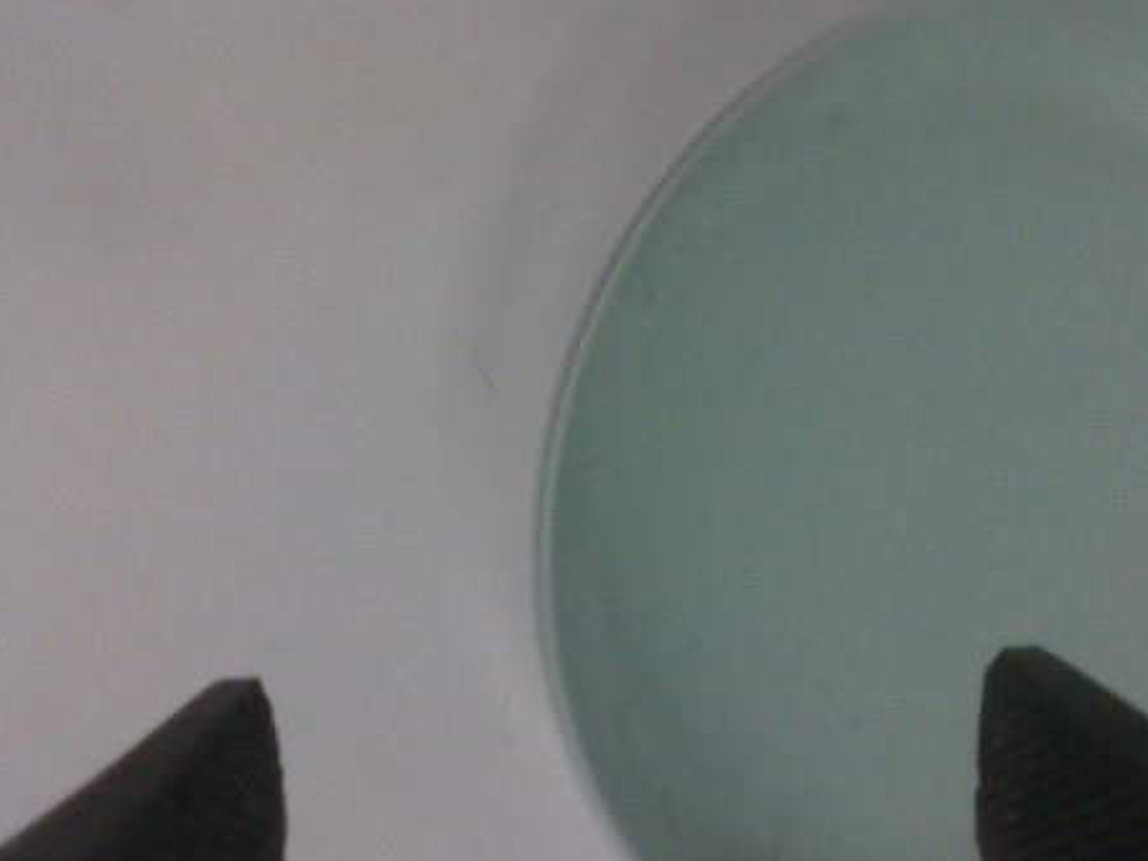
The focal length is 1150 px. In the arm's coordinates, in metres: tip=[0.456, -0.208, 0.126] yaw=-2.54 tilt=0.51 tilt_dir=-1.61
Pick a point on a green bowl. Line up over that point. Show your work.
Green bowl: pixel (983, 436)
Where the gripper would land: (477, 642)
Gap right in the picture ≈ 0.102 m
Gap up in the picture ≈ 0.033 m
Picture right, in the arm's axes = (cos(yaw), sin(yaw)) = (cos(-2.54), sin(-2.54)) = (-0.824, -0.566)
Picture up, in the arm's axes = (-sin(yaw), cos(yaw)) = (0.566, -0.824)
Move = gap right · picture right + gap up · picture up = 0.102 · (-0.824, -0.566) + 0.033 · (0.566, -0.824) = (-0.065, -0.085) m
New position = tip + move = (0.456, -0.208) + (-0.065, -0.085) = (0.391, -0.293) m
Length of the move = √((-0.065)² + (-0.085)²) = 0.107 m
Already lined up (within 0.02 m)? 0.107 ≥ 0.02, so no
